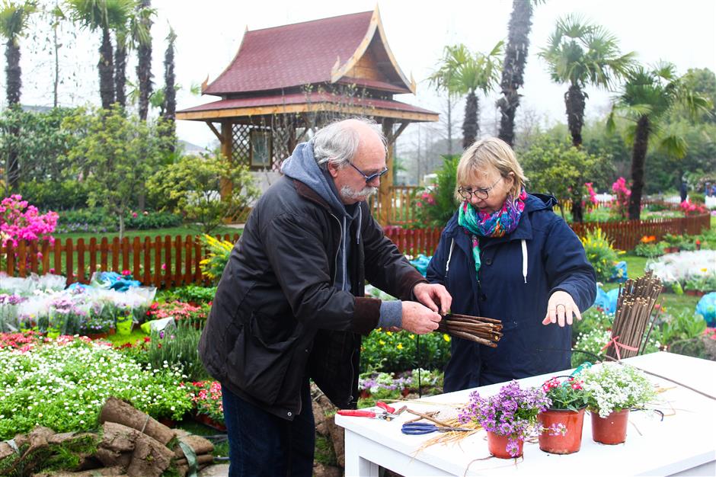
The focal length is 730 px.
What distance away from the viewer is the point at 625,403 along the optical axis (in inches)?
84.4

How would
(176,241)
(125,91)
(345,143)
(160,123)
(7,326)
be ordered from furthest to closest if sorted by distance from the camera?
(125,91) > (160,123) > (176,241) > (7,326) > (345,143)

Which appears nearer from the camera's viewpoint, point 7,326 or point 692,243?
point 7,326

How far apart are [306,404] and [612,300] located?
18.3 feet

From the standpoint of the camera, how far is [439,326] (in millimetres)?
2826

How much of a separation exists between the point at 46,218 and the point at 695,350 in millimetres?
8410

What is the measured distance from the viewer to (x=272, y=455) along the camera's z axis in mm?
2799

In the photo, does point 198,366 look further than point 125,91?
No

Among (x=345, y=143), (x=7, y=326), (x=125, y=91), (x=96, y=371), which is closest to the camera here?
(x=345, y=143)

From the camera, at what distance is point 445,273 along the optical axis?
3.16 m

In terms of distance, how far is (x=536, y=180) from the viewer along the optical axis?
739 inches

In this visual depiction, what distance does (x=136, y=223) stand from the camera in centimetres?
2031

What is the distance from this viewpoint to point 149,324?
288 inches

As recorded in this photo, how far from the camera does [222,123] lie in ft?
68.0

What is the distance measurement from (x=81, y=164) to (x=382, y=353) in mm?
15217

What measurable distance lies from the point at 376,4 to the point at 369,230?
60.9 feet

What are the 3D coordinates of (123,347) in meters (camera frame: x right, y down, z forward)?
(-1.87, 0.87, 5.85)

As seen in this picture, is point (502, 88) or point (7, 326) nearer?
point (7, 326)

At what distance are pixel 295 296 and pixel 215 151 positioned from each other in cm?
1766

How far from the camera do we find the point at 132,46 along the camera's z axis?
23281mm

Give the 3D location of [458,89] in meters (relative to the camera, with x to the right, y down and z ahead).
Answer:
(2.65, -3.95, 19.41)

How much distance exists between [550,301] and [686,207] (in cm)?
2339

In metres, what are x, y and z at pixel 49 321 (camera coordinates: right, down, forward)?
(-2.93, 0.79, 6.97)
